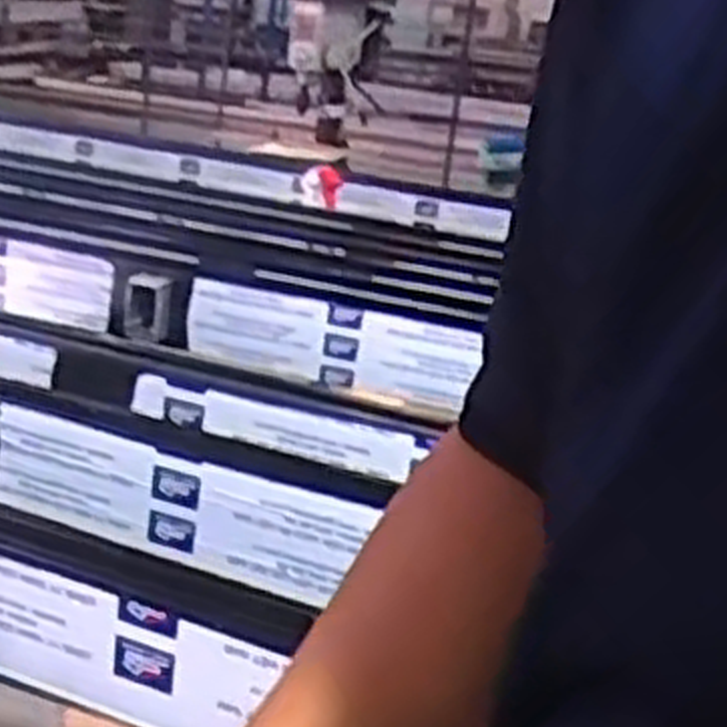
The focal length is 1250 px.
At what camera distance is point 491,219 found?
7.891 ft

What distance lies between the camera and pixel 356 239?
1.851 m

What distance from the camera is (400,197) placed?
2373mm

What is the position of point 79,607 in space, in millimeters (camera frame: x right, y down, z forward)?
(-181, 155, 768)

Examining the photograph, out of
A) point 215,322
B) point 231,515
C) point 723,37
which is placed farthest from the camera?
point 215,322

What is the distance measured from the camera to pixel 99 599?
0.759 meters

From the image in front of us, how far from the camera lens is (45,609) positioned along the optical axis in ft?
2.560

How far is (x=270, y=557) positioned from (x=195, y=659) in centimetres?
24.2

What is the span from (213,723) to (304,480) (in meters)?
0.269

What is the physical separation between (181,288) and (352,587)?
1.188 meters

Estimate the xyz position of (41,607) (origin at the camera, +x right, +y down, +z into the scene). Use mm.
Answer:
(-209, 158, 781)

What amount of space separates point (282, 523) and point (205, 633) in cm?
24.1

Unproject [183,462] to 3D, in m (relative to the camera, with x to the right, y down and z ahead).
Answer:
(-0.146, 0.080, 0.998)

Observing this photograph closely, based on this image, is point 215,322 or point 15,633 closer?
point 15,633

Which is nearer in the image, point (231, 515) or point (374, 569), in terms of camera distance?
point (374, 569)

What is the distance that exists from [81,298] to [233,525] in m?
0.757

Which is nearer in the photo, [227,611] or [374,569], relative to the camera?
[374,569]

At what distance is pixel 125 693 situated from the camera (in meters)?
0.770

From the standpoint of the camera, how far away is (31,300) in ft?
5.480

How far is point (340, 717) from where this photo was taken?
1.299 ft

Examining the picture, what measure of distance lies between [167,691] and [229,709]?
0.145 feet

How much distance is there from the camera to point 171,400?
1.177 metres

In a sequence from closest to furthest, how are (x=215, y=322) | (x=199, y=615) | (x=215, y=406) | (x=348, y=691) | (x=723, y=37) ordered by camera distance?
(x=723, y=37), (x=348, y=691), (x=199, y=615), (x=215, y=406), (x=215, y=322)
